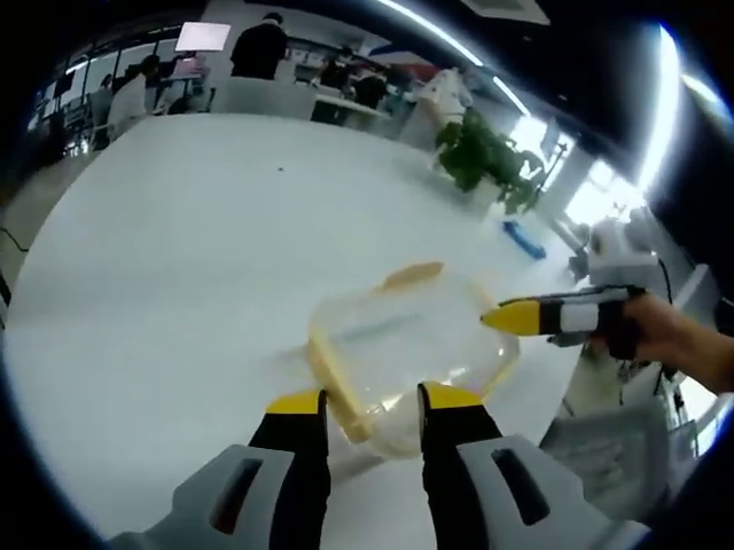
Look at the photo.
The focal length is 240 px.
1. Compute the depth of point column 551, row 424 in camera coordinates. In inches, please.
8.6in, roughly.
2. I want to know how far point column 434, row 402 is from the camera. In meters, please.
I'd estimate 0.085m.
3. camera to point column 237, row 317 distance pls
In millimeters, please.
Approximately 190mm.
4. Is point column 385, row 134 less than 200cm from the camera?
Nope
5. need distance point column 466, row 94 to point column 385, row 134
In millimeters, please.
1642mm or so.
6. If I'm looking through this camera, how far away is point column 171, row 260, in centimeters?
Roughly 19.4cm from the viewpoint.
